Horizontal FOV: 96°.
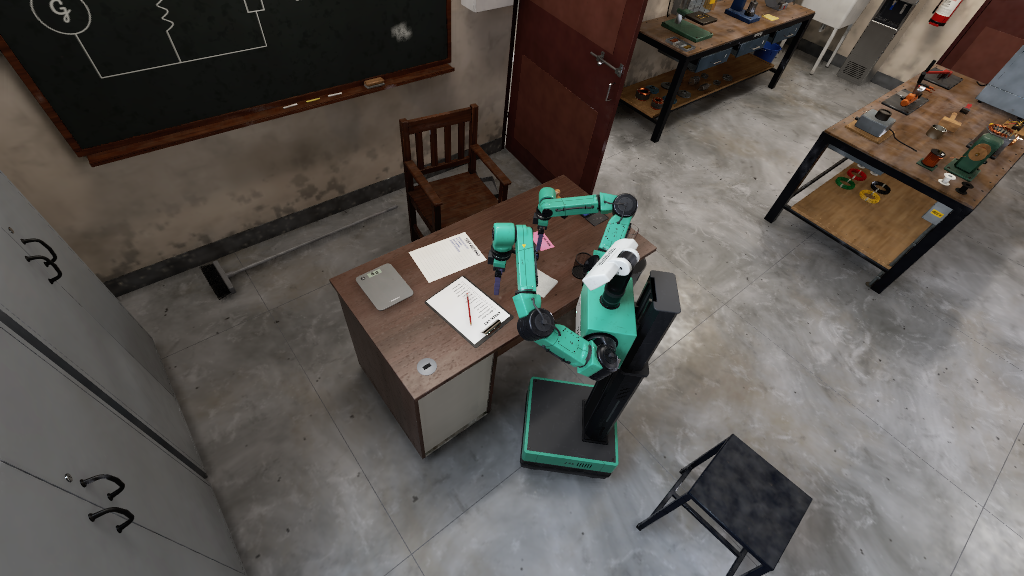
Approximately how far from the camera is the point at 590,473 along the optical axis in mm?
2201

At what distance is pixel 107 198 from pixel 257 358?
3.544ft

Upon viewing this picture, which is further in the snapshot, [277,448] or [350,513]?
[277,448]

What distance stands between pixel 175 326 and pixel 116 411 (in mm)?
1285

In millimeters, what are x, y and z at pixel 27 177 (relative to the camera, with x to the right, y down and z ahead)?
(-2184, -498, 2089)

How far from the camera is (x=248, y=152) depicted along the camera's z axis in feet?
8.67

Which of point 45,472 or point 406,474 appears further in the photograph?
point 406,474

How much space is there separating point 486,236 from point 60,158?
197.6 centimetres

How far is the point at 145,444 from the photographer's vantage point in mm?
1582

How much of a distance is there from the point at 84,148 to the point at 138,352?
3.203 ft

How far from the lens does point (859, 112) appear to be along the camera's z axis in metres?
3.33

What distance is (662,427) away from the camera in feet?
8.19

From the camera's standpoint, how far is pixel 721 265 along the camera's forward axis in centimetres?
334.2

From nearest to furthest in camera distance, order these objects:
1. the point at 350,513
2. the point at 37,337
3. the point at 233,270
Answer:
the point at 37,337, the point at 350,513, the point at 233,270

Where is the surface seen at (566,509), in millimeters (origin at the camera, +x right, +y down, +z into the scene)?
(257, 1045, 2186)

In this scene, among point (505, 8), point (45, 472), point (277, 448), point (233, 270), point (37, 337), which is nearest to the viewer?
point (45, 472)

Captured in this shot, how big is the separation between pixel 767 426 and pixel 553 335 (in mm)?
1866

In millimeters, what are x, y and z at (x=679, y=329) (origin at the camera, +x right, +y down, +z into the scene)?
(1061, 263, 2934)

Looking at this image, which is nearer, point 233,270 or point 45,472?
point 45,472

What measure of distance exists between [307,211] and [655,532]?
2.82 meters

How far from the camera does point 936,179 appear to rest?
9.362 ft

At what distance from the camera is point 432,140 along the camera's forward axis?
2.68 metres

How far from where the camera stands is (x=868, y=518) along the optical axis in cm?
229.2
